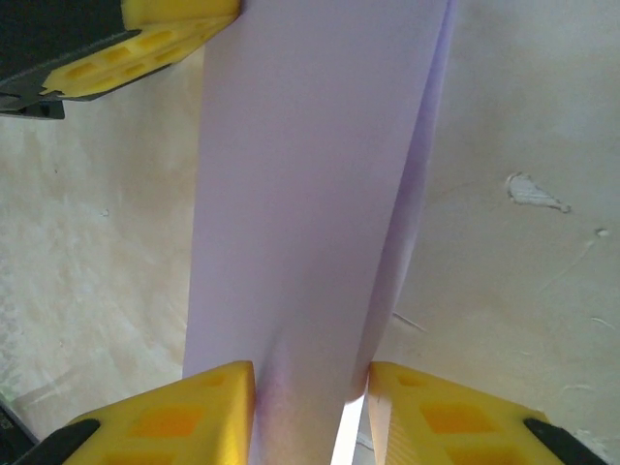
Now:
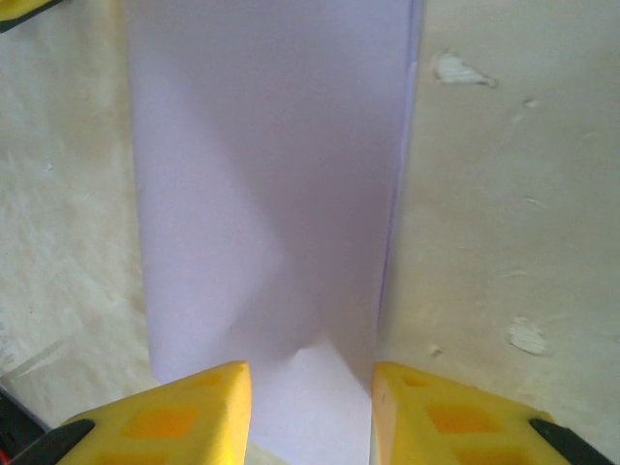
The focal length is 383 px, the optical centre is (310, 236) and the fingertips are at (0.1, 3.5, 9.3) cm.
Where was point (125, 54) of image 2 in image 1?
[197, 126]
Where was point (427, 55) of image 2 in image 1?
[502, 175]
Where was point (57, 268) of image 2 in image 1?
[96, 308]
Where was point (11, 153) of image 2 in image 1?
[67, 195]
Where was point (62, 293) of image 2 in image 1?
[97, 332]
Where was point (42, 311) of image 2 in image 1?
[72, 346]
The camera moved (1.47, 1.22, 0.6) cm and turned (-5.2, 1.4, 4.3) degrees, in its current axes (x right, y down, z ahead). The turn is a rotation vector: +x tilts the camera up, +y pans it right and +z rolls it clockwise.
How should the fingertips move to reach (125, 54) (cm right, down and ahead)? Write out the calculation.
Same point in image 1: (197, 126)
Lens distortion: small
Corrected for the turn = (197, 126) rotated by (5.2, -1.4, -4.3) degrees = (174, 96)
Parallax in x = 174 − 125 = 49 px
Pixels from centre = 174 − 310 = -136 px
Depth = (focal length × move right − pixels from centre × move ahead) / parallax = (383 × 1.47 − (-136) × 0.6) / 49 = (563.01 − (-81.6)) / 49 = 644.61 / 49 = 13.2 cm
Right of the camera ≈ -6.5 cm
Down from the camera ≈ -6.4 cm
Offset = (right, down, depth) − fingertips = (-6.5, -6.4, 13.2) − (0.1, 3.5, 9.3) = (-6.6, -9.9, 3.9) cm
Is that point where the fingertips would close? no
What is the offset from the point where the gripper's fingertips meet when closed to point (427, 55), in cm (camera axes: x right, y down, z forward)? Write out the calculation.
Same point in image 1: (502, 175)
Lens distortion: small
Corrected for the turn = (502, 175) rotated by (5.2, -1.4, -4.3) degrees = (488, 126)
Parallax in y = 126 − 55 = 71 px
Pixels from centre = 126 − 236 = -110 px
Depth = (focal length × move down − pixels from centre × move ahead) / parallax = (383 × 1.22 − (-110) × 0.6) / 71 = (467.26 − (-66)) / 71 = 533.26 / 71 = 7.5 cm
Right of the camera = (x − centre x) × depth / focal length = (427 − 310) × 7.5 / 383 = 2.3 cm
Down from the camera = (y − centre y) × depth / focal length = (55 − 236) × 7.5 / 383 = -3.5 cm
Offset = (right, down, depth) − fingertips = (2.3, -3.5, 7.5) − (0.1, 3.5, 9.3) = (2.2, -7.0, -1.8) cm
Is that point where the fingertips would close? no
